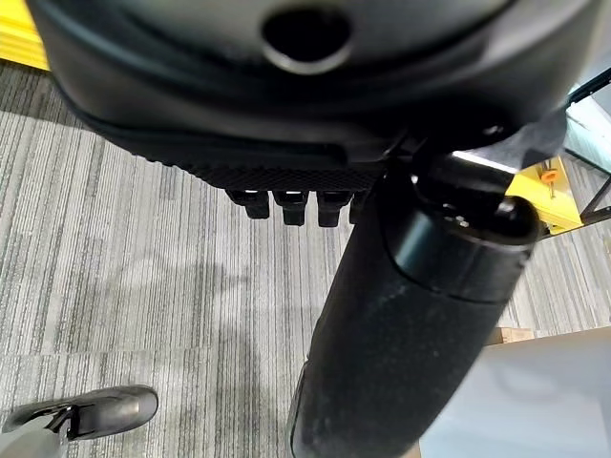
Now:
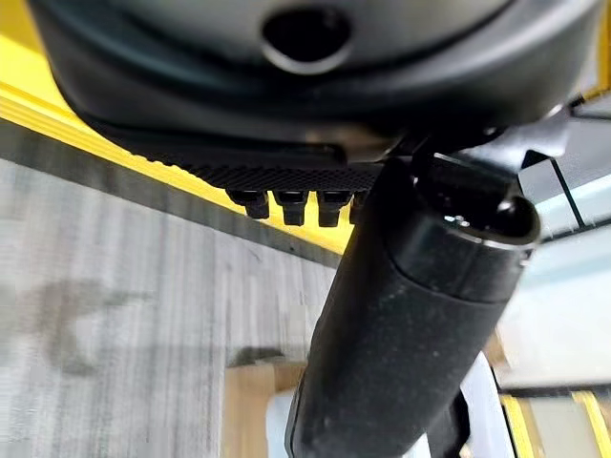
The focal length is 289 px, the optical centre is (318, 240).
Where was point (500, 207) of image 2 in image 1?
on the gripper
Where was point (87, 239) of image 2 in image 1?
[226, 213]
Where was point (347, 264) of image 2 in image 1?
on the gripper
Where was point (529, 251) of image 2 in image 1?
on the gripper
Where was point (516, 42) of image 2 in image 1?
on the gripper
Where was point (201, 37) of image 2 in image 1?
on the gripper
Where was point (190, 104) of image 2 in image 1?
on the gripper
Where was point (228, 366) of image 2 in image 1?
hidden
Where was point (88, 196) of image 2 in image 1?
hidden
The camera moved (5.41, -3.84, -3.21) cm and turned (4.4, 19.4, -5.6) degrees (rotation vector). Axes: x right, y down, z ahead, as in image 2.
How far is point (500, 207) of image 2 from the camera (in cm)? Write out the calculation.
In image 1: it moves with the camera, so can't triangulate
Estimated depth ≈ 6.1 cm
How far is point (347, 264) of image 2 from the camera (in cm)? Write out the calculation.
In image 1: it moves with the camera, so can't triangulate
Estimated depth ≈ 7.7 cm
